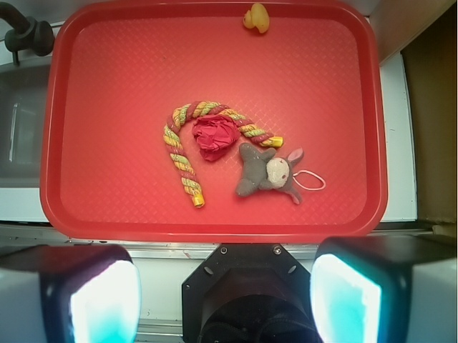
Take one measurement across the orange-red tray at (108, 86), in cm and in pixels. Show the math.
Physical size ≈ 41.7 cm
Opposite edges: (46, 121), (383, 121)
Size in pixels = 383 - 46 = 337 px
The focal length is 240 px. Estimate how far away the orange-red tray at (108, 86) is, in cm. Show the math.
Depth = focal length · physical size / size in pixels = 240 · 41.7 / 337 = 29.7 cm
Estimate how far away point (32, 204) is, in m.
0.295
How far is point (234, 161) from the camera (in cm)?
28.9
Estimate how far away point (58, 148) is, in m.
0.289
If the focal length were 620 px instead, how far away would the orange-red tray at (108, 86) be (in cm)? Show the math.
Depth = focal length · physical size / size in pixels = 620 · 41.7 / 337 = 76.7 cm
